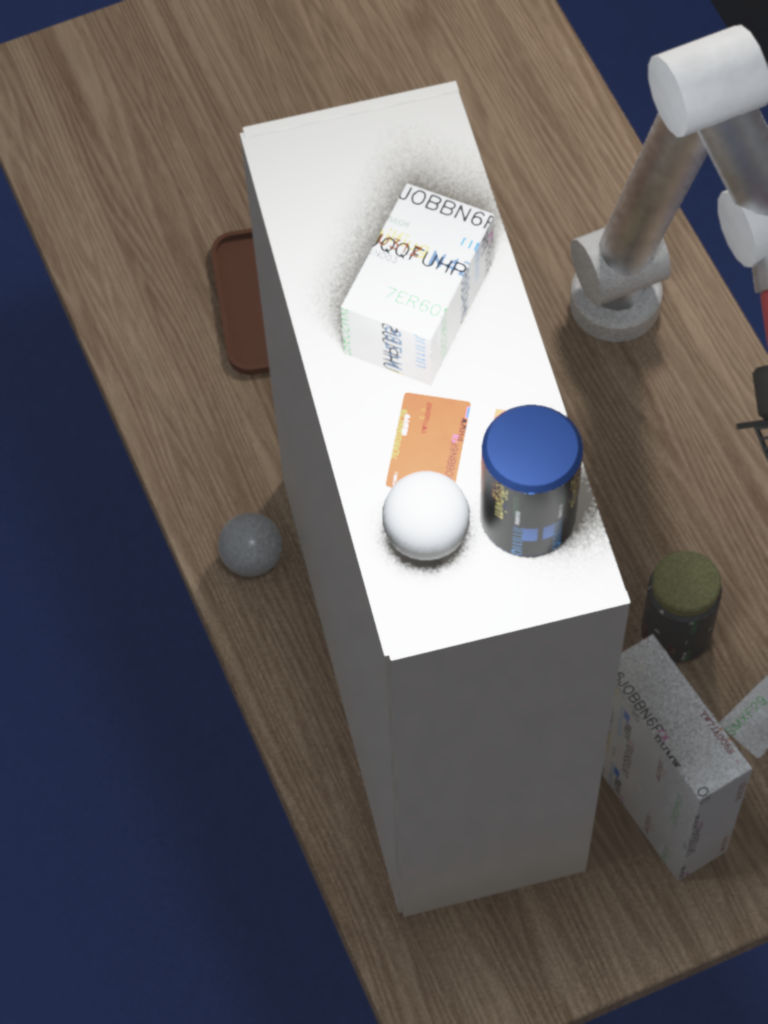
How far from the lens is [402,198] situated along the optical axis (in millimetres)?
1871

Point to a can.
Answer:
[530, 479]

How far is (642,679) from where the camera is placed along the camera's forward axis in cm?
218.1

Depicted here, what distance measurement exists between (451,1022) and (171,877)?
1097 mm

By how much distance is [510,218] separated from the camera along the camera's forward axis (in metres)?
2.689

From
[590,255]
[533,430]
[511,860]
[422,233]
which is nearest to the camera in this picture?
[533,430]

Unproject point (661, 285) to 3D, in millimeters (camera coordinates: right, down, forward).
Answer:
(304, -248, 2607)

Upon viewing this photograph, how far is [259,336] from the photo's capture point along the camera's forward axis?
2.621 m

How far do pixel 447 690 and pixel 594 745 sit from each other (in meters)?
0.237

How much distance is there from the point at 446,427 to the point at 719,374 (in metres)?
0.803

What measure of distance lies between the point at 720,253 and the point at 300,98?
1.171 metres

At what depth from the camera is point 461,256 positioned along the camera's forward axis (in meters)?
1.845

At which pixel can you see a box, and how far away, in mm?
(418, 284), 1834 mm

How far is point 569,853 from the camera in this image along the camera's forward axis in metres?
2.273

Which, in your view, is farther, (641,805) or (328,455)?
(641,805)

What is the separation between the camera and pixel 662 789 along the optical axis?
2.215 metres

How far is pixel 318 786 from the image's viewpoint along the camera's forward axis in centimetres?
238.0

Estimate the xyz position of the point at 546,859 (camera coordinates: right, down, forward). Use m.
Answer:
(0.155, 0.332, 2.271)

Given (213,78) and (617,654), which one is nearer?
(617,654)
